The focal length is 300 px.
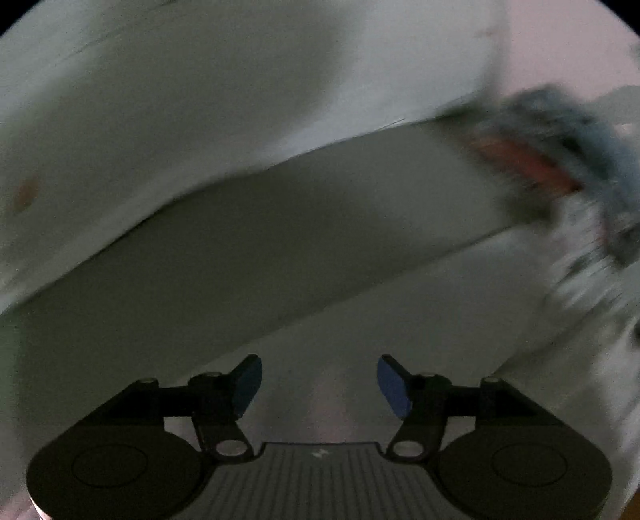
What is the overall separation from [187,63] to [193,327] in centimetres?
26.5

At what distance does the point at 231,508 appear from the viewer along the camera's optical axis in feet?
0.14

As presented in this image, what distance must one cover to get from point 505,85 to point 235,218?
70.5 cm

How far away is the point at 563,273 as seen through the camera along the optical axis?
253 millimetres

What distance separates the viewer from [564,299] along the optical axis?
235 mm

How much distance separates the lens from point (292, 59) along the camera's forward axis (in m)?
0.27

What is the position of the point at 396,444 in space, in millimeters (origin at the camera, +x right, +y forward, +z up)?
(19, 61, -37)

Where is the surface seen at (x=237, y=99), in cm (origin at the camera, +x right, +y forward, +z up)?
(-9.4, 28.8, 21.9)

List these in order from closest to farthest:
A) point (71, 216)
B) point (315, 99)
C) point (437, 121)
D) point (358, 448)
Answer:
point (358, 448), point (71, 216), point (315, 99), point (437, 121)

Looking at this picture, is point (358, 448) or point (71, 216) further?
point (71, 216)

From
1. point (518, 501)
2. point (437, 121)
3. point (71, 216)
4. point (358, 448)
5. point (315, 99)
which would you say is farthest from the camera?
point (437, 121)

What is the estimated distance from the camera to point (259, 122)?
335 mm

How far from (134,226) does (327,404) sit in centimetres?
33.7

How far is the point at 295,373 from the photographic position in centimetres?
22.0

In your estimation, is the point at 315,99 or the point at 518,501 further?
the point at 315,99

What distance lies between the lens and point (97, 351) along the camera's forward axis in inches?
9.36

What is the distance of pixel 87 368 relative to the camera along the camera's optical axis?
225 mm

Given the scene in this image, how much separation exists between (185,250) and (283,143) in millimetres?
203

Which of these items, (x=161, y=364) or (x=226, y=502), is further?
(x=161, y=364)

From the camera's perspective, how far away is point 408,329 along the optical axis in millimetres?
237

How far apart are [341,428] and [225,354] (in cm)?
11.0

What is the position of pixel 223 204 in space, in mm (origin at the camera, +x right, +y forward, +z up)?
(-120, 359, 106)

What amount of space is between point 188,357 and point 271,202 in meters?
0.21
